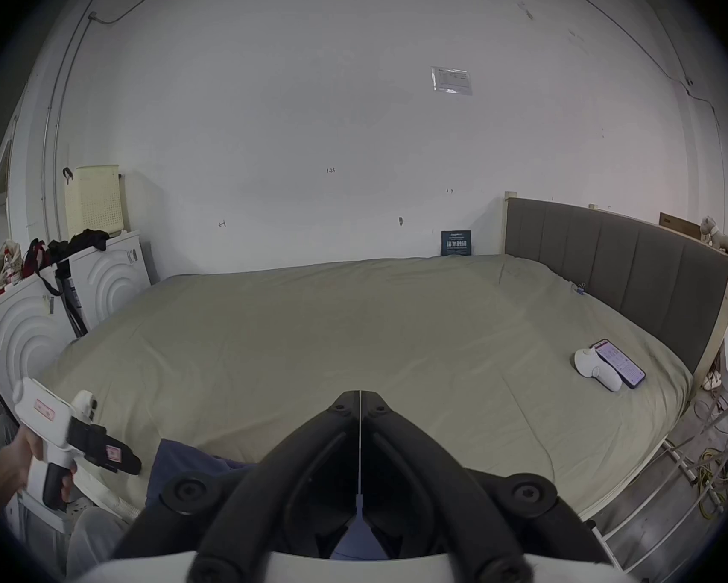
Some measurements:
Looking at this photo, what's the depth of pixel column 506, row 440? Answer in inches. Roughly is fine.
11 in, roughly.
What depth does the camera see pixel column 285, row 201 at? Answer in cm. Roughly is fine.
Its depth is about 114 cm.
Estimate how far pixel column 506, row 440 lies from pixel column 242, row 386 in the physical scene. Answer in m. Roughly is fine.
~0.47 m
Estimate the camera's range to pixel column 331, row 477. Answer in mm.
About 66 mm.
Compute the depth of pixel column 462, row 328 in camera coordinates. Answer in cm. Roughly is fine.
56 cm from the camera.
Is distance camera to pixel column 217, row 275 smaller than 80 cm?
No
